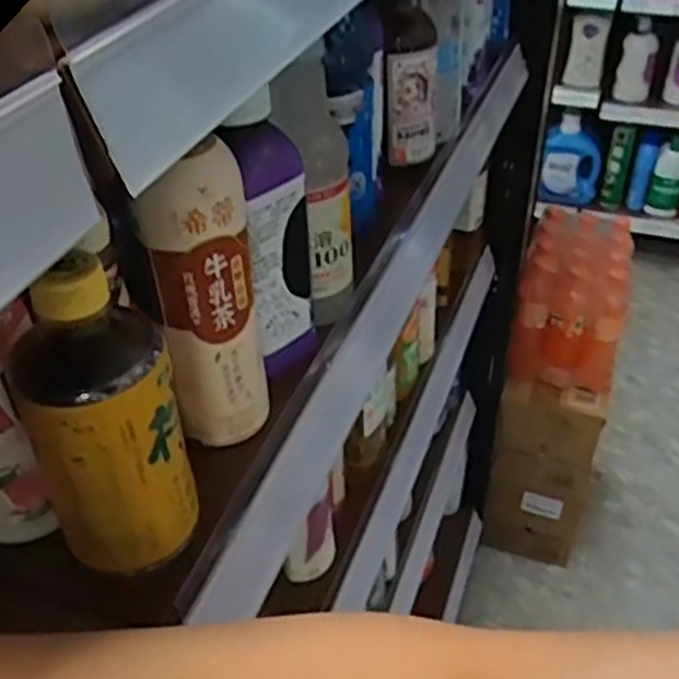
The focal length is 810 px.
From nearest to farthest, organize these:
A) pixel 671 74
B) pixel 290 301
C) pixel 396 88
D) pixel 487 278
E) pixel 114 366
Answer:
pixel 114 366 < pixel 290 301 < pixel 396 88 < pixel 487 278 < pixel 671 74

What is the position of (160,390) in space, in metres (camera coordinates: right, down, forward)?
(-0.078, 0.022, 0.353)

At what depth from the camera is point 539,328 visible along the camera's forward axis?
1478mm

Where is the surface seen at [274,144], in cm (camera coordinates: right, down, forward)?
(-3.7, -11.2, 47.3)

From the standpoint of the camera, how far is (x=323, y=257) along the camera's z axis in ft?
1.791

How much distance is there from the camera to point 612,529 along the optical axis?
1.857 metres

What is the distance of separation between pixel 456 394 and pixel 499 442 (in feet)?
0.799

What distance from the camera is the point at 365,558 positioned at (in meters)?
0.987

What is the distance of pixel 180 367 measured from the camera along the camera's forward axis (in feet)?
1.469

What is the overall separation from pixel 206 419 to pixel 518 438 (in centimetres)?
121.4

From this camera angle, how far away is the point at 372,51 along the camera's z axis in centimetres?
61.5

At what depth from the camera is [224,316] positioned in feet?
1.418

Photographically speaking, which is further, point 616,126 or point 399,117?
point 616,126

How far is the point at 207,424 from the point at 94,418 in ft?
0.457

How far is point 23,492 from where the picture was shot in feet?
1.340

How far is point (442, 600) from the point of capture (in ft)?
5.396

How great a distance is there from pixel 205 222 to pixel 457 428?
3.761 feet

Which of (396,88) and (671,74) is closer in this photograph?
(396,88)

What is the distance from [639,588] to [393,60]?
140.3 cm

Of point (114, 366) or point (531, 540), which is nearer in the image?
point (114, 366)

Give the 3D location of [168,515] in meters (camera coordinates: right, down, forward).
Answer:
(-0.082, 0.085, 0.391)

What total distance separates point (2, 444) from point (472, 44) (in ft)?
2.148

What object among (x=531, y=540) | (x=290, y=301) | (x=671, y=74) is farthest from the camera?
(x=671, y=74)
